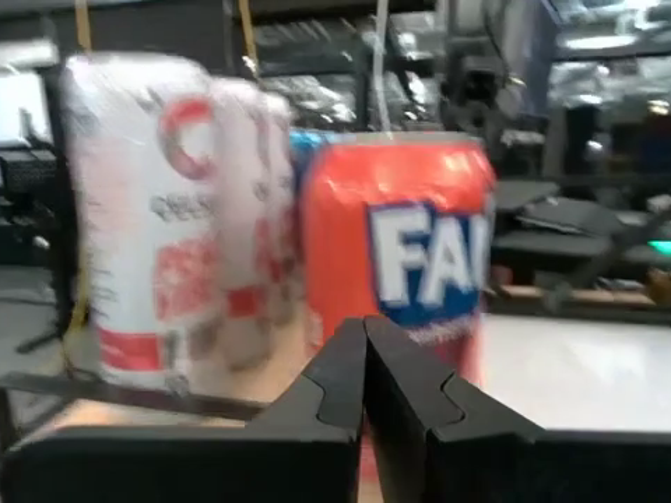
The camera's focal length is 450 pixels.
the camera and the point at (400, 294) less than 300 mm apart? yes
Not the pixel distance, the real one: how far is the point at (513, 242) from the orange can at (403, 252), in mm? roughly 970 mm
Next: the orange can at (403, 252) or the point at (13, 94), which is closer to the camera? the orange can at (403, 252)
